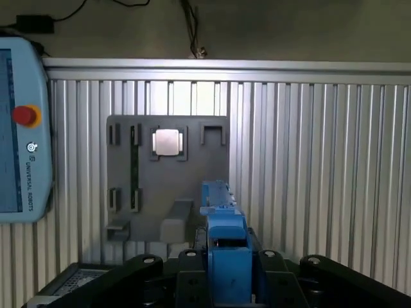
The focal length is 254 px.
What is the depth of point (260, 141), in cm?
43.0
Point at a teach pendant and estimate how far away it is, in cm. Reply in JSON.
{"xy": [19, 128], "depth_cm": 39.8}
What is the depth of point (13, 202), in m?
0.409
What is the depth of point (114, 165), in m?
0.427
